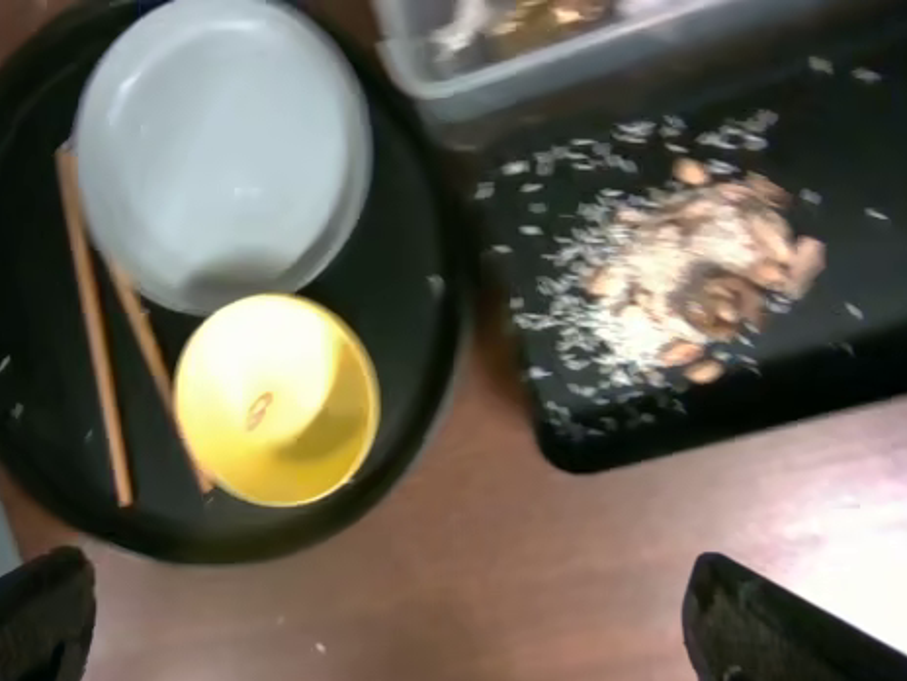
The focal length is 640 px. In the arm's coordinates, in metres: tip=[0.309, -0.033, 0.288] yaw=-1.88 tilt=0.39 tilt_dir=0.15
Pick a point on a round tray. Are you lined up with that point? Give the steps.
Round tray: at (393, 286)
Where the gripper would land: (475, 367)
Gap right in the image ≈ -0.050 m
Gap up in the image ≈ 0.049 m
Image right, in the arm's axes = (cos(yaw), sin(yaw)) = (cos(-1.88), sin(-1.88)) = (-0.304, -0.953)
Image up, in the arm's axes = (-sin(yaw), cos(yaw)) = (0.953, -0.304)
Move = gap right × image right + gap up × image up = -0.050 × (-0.304, -0.953) + 0.049 × (0.953, -0.304) = (0.062, 0.033) m
Goal = tip + move = (0.309, -0.033) + (0.062, 0.033) = (0.371, 0.000) m
Distance to move = √(0.062² + 0.033²) = 0.070 m
Lined up (within 0.02 m)? 0.070 ≥ 0.02, so no
